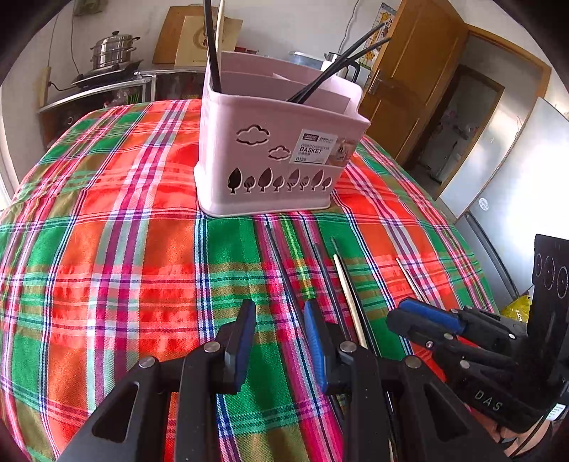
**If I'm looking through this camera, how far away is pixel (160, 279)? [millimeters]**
Roughly 138 millimeters from the viewpoint.

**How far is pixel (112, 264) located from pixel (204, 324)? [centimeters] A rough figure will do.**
9 centimeters

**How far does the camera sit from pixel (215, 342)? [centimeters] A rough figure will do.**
The depth is 8 centimeters.

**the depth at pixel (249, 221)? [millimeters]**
Looks like 196 millimeters.

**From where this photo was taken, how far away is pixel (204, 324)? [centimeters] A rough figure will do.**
About 13 centimeters.

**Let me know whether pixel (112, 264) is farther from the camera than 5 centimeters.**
yes

